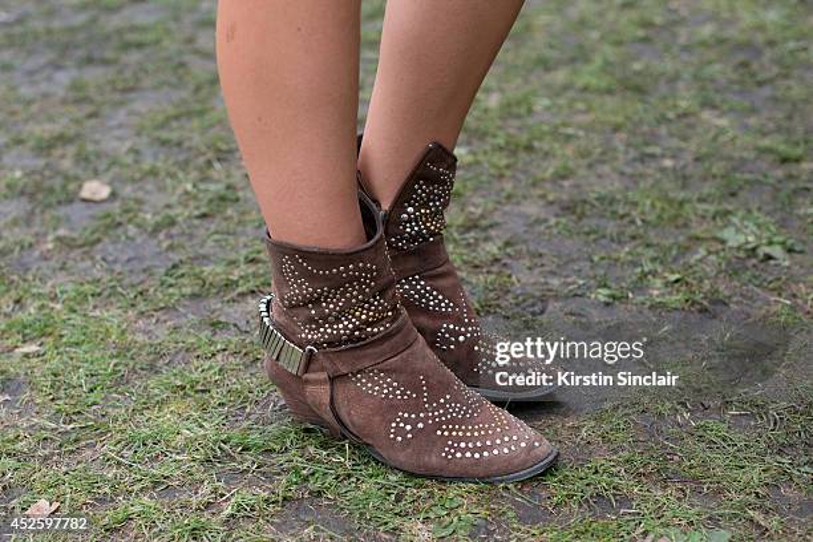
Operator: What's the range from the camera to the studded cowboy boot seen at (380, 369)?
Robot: 138.6 centimeters
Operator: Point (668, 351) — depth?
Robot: 160.3 centimeters
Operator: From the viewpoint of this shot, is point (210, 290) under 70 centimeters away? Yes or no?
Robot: No
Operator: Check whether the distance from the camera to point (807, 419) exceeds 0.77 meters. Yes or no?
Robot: Yes
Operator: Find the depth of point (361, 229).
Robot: 137.1 centimeters
